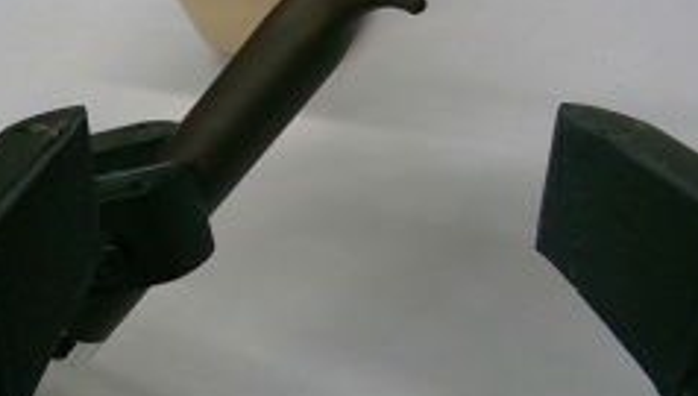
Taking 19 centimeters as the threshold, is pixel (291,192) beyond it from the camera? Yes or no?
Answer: yes
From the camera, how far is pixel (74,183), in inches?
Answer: 3.3 inches
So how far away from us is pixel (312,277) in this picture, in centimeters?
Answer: 23.5 centimeters
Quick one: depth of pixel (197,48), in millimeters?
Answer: 320 millimeters
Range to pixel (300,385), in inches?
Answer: 8.4 inches
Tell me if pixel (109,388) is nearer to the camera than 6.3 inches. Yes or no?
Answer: no
